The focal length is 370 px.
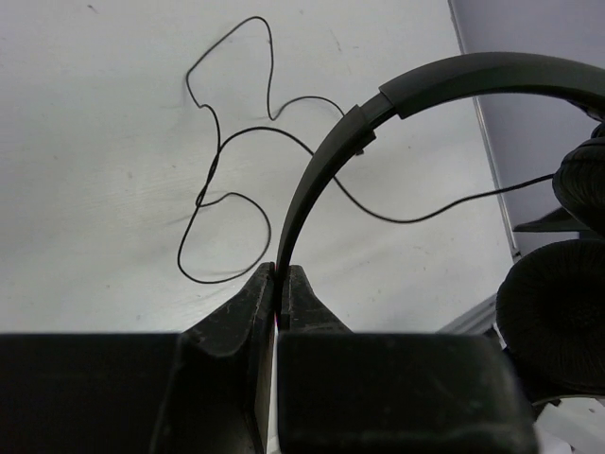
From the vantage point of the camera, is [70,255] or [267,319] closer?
[267,319]

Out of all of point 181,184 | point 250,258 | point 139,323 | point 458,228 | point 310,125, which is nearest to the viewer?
point 139,323

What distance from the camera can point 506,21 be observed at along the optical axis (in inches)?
25.83

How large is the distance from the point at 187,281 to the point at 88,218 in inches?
4.77

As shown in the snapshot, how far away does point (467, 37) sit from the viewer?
0.715 meters

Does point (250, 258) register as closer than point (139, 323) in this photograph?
No

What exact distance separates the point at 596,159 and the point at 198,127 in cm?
39.0

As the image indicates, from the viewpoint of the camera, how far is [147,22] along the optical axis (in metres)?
0.412

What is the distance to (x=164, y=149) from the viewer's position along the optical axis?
1.360ft

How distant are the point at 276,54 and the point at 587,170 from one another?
1.440 feet

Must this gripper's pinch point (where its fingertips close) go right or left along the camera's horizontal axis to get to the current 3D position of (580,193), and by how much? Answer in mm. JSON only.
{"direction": "right", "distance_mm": 105}

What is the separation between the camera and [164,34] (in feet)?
1.381

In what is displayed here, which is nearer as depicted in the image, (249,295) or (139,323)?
(249,295)

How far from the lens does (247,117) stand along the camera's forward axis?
0.464 m

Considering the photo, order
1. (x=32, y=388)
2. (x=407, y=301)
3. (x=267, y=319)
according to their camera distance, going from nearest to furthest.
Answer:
(x=32, y=388), (x=267, y=319), (x=407, y=301)

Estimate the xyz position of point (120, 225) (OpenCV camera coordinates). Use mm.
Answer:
(-184, -5, 389)

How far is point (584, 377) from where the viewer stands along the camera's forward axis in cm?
14.9

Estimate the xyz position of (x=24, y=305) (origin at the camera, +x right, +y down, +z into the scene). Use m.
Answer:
(-0.256, 0.070, 0.346)

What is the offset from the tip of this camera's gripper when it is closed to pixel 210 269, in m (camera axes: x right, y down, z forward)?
(-0.094, 0.028, 0.283)

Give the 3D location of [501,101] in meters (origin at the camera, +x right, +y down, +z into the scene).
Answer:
(0.396, -0.248, 0.707)

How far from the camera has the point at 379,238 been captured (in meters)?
0.557

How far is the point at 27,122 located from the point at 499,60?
409mm

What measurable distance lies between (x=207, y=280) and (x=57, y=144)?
208 millimetres

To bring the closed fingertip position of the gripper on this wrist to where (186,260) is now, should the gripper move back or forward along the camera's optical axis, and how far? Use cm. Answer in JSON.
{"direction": "forward", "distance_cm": 27.1}

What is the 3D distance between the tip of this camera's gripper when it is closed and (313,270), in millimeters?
352

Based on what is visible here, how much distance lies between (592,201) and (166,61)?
0.426 metres

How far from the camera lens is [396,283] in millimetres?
568
